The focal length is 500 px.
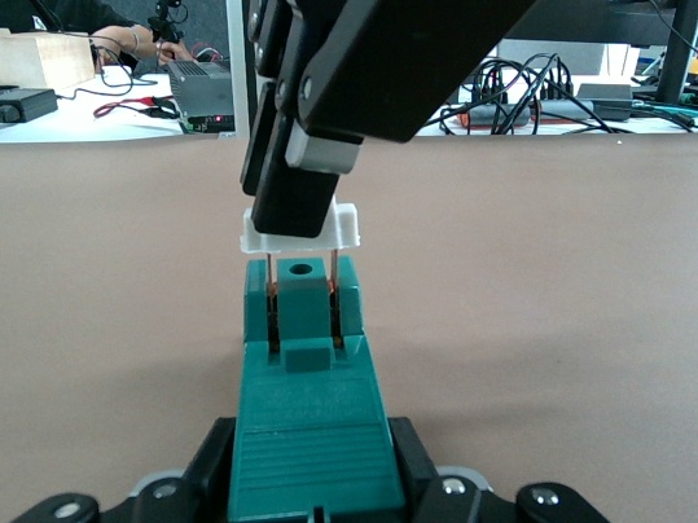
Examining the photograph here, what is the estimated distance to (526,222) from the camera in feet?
1.161

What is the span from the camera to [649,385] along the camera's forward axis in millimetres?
198

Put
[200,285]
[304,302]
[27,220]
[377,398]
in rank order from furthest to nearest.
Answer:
[27,220] > [200,285] > [304,302] > [377,398]

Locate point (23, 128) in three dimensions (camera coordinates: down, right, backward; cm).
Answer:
(-16.2, -39.8, -60.5)

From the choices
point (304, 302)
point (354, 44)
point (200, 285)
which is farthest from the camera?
point (200, 285)

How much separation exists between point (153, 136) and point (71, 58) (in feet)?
1.684

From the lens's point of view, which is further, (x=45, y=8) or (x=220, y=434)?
(x=45, y=8)

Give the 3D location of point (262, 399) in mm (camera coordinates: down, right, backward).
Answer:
(39, -25, -144)

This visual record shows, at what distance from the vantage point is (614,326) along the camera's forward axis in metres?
0.236

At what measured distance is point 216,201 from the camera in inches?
14.82

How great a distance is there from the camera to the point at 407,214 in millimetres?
363

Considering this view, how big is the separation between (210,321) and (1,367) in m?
0.084

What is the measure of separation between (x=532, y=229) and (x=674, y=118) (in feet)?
1.788

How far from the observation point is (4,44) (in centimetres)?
82.1

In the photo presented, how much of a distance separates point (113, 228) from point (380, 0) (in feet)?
0.919

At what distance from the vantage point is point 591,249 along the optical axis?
1.033 feet

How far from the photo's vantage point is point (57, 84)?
87.2 centimetres

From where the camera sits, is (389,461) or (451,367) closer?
(389,461)

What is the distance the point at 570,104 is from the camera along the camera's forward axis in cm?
72.0

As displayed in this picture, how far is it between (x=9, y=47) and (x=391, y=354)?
93.2 cm

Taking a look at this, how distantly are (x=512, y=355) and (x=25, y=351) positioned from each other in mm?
206

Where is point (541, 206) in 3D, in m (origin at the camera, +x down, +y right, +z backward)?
(-0.042, 0.147, -0.382)

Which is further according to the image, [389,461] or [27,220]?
[27,220]
